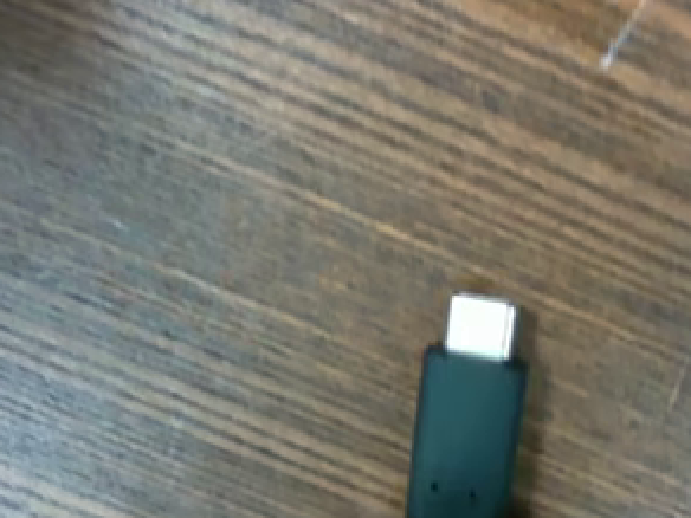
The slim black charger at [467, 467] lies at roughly 8.9 cm from the camera.
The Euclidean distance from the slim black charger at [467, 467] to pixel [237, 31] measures 5.6 cm.
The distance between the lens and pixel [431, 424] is 9.0 cm.
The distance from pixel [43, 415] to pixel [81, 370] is 0.8 cm.
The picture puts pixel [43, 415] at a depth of 10.2 cm.
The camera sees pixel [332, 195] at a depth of 9.1 cm.
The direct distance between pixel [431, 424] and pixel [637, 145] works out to 4.0 cm.
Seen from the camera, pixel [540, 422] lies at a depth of 9.0 cm.
